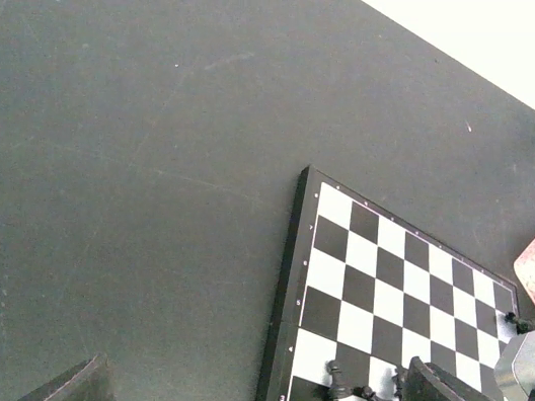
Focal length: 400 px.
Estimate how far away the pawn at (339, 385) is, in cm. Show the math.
True span ≈ 2.3 cm
Endpoints: (339, 363), (340, 398)
Span in the image = √((340 − 339)² + (398 − 363)²) = 35 px
Distance = focal length × true span ÷ span in the image = 400 × 2.3 ÷ 35 = 26.3 cm
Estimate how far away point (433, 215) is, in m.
0.42
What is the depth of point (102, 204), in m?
0.25
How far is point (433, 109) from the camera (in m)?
0.51
